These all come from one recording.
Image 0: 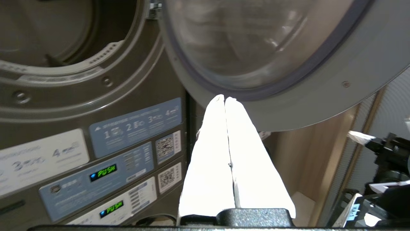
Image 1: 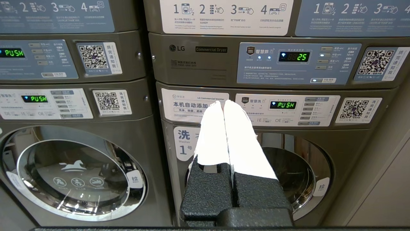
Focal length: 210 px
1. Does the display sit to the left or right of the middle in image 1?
Right.
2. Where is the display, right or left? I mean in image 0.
Left.
